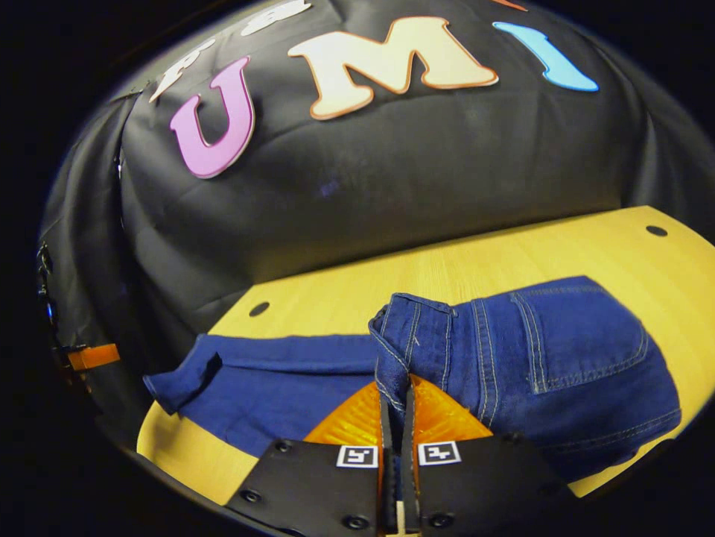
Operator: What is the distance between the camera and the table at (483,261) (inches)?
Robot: around 13in
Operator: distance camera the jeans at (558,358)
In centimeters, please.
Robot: around 11cm
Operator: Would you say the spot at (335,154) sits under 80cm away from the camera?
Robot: yes
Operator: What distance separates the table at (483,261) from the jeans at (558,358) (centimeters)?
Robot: around 25cm
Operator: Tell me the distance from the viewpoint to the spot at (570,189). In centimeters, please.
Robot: around 30cm
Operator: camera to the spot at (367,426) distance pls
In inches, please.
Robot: around 3in
